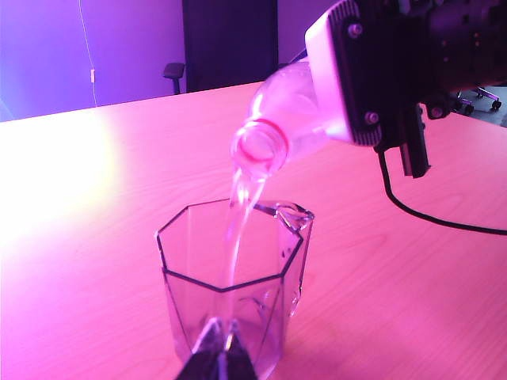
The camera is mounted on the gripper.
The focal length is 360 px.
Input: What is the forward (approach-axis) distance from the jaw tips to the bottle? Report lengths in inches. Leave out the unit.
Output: 5.6
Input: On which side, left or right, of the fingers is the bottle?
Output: right
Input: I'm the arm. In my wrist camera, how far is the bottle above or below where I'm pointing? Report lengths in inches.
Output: up by 0.3
